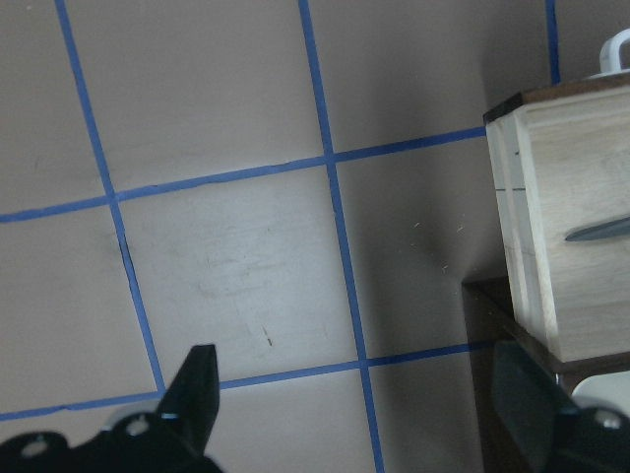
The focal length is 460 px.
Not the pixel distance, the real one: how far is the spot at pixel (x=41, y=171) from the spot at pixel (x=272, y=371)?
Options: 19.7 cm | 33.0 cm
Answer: 33.0 cm
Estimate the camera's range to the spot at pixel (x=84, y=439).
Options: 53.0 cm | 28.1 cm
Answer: 53.0 cm
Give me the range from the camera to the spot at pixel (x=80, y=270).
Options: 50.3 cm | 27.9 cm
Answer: 50.3 cm
